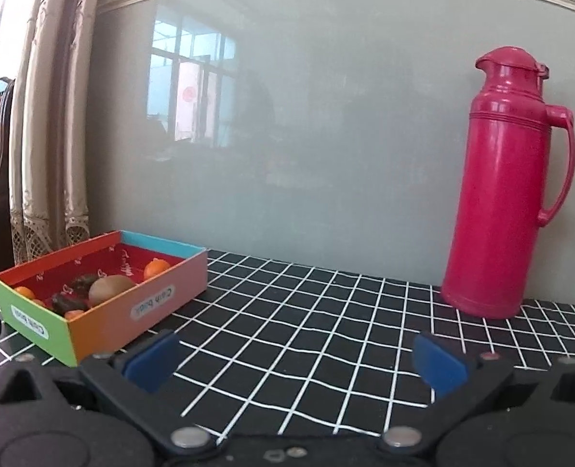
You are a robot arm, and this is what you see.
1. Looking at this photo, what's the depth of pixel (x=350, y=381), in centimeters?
31.9 centimeters.
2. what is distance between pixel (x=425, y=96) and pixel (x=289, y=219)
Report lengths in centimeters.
32.3 centimeters.
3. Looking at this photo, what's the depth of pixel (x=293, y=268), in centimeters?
60.2 centimeters.
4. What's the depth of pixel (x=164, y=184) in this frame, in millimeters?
726 millimeters.
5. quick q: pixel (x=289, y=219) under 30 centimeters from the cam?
No.
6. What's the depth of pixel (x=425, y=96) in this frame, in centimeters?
53.0 centimeters.
